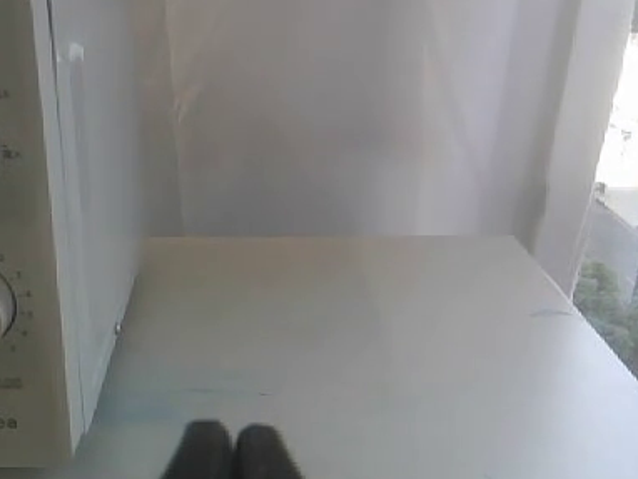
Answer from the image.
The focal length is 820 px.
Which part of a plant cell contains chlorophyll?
The chloroplast
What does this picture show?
It shows an empty pale flat surface with part of a white appliance on the left, a whitish backdrop behind it, and a bright outdoor view at the right edge.
What distance is the point at column 366, row 147 from the camera at? (Unit: metres) Round it.
about 0.80 m
Which one is closer up, the point near column 368, row 69 or the point at column 81, row 159?
the point at column 81, row 159
I want to know how far the point at column 174, row 411 is from the camera. (Unit: metres) Round it.
about 0.51 m
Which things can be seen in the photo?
A pale flat surface, part of a white appliance with a dial, a whitish backdrop, dark gripper tips and some greenery outside.
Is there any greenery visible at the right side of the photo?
Yes, there is.
What depth would a depth sensor at the camera report for the point at column 588, row 368? (Unit: metres) Round it.
about 0.59 m
